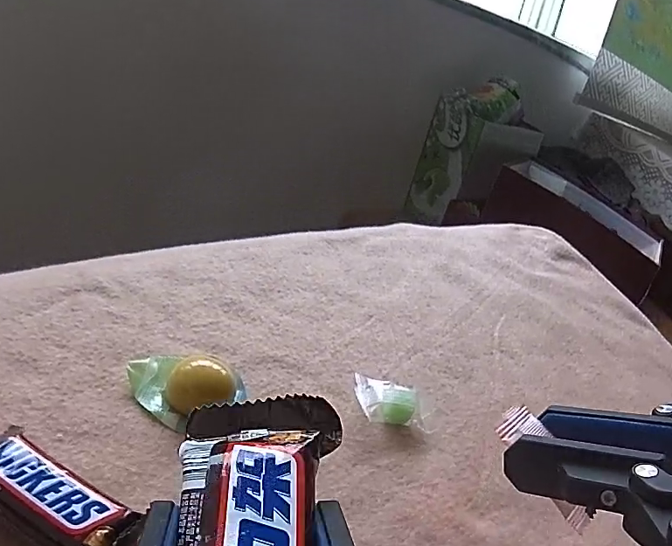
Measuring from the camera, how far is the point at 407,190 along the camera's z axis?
1040 millimetres

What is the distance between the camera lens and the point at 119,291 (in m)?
0.258

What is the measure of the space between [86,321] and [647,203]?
123.9cm

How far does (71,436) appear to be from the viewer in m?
0.180

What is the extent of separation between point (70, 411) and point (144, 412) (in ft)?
0.101

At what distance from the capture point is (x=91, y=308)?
242 mm

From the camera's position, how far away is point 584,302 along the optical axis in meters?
0.396

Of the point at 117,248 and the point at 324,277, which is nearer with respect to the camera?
the point at 324,277

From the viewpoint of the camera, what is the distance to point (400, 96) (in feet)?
2.929

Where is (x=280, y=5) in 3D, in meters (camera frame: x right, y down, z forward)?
(-0.061, -0.376, 0.684)

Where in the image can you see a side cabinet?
[650,217]

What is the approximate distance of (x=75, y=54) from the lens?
56.4 centimetres

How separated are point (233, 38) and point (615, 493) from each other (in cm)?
69.9

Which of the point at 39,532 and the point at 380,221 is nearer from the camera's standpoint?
the point at 39,532

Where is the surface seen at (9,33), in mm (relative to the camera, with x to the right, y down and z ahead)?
(-357, -303, 501)

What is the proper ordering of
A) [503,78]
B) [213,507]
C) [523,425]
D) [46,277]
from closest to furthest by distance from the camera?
[213,507] → [523,425] → [46,277] → [503,78]

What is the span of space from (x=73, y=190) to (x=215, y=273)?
1.563ft

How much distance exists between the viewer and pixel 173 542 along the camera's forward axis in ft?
0.304
